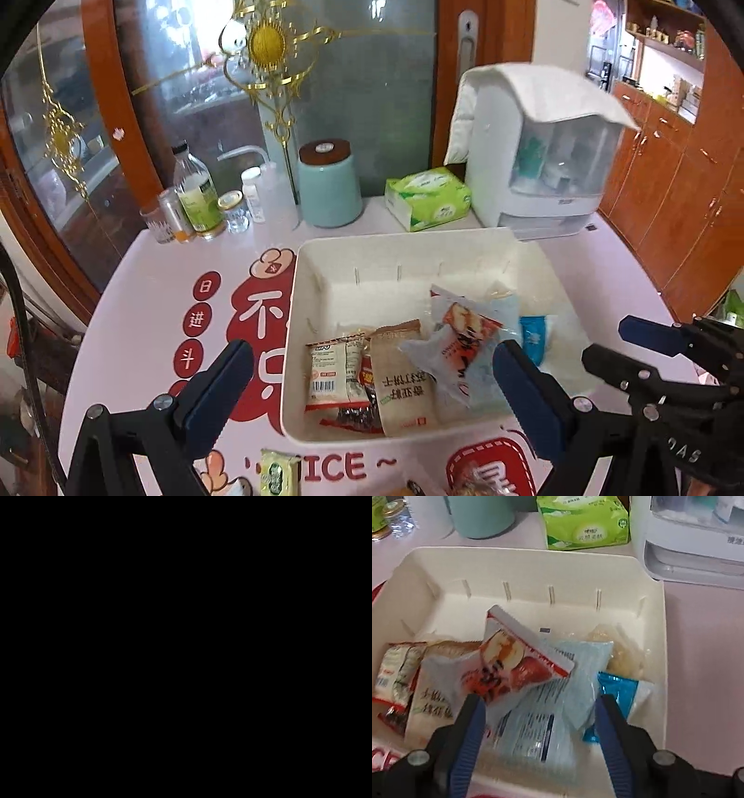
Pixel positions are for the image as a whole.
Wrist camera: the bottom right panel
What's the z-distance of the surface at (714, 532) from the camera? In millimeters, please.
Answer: Close to 285 mm.
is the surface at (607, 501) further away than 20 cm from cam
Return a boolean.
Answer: True
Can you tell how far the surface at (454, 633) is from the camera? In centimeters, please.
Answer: The surface at (454, 633) sits about 36.2 cm away.
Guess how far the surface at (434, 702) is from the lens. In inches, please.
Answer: Approximately 10.4 in.
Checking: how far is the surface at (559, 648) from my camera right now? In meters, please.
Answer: 0.277 m from the camera.
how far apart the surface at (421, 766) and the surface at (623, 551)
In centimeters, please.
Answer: Roughly 41.8 cm.
